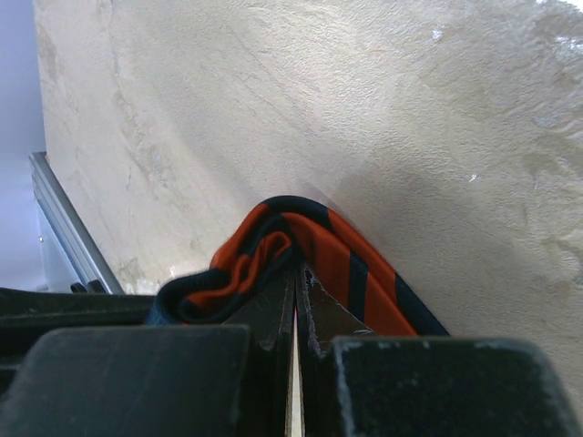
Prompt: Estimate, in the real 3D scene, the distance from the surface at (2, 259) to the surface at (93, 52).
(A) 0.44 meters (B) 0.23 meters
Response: A

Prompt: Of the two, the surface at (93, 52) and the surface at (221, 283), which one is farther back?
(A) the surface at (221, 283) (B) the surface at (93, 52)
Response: B

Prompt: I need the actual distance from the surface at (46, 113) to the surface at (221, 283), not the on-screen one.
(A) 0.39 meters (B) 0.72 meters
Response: A

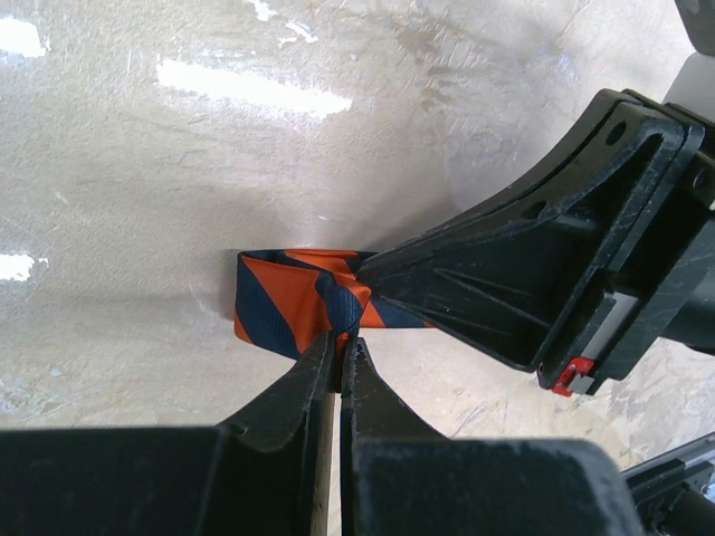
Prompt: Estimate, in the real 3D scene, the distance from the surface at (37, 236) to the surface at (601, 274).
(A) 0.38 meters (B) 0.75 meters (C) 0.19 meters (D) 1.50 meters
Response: C

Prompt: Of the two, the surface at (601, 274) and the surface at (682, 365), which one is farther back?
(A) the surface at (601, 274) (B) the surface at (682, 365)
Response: B

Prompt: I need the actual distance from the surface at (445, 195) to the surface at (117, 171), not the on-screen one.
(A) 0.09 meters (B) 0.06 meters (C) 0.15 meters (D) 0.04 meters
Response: C

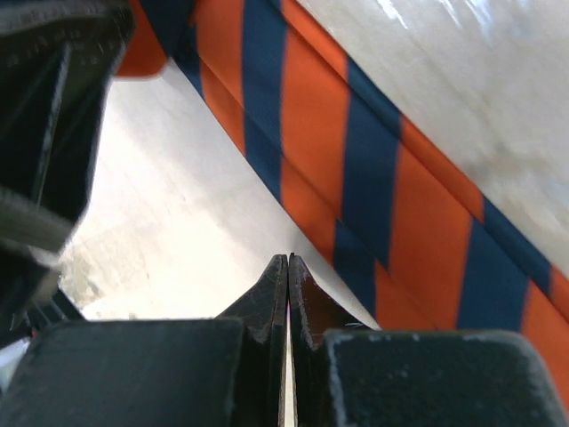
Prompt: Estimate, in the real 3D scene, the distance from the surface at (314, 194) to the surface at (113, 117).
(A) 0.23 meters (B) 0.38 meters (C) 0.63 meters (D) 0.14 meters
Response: D

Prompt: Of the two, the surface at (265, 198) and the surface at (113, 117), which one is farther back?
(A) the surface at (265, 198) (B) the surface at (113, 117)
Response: B

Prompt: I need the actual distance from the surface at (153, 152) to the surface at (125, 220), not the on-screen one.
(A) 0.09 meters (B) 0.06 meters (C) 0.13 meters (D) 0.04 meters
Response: B

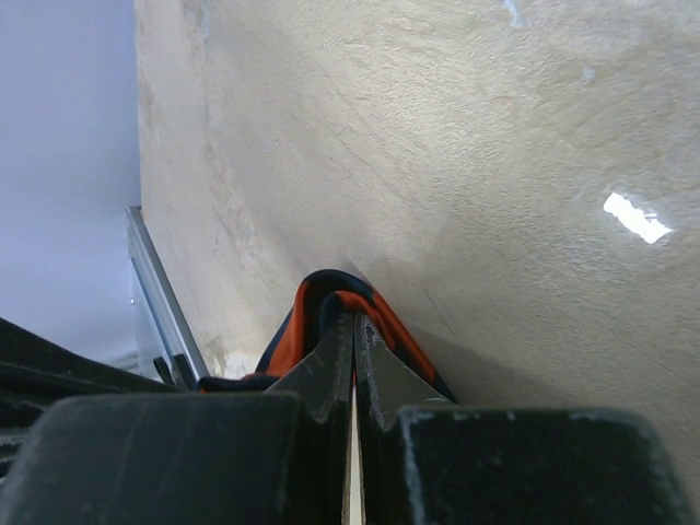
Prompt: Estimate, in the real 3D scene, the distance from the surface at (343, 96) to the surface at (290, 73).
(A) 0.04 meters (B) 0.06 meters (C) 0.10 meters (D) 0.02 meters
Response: A

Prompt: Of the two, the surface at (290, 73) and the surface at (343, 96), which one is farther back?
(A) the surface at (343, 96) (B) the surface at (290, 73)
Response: B

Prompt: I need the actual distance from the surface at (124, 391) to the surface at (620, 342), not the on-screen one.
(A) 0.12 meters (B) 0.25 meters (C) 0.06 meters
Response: A

